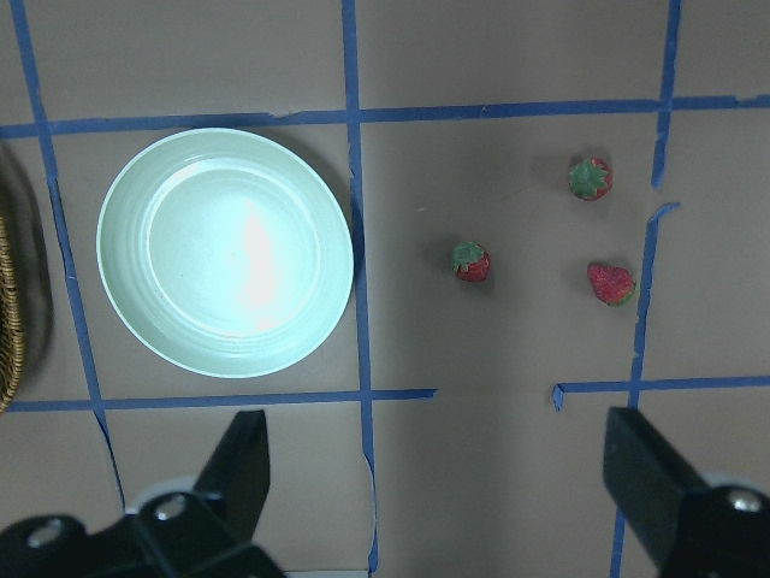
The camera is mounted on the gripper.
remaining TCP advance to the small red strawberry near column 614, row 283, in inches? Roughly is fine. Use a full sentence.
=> The gripper's remaining advance to be level with the small red strawberry near column 614, row 283 is 12 inches.
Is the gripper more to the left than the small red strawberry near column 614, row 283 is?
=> yes
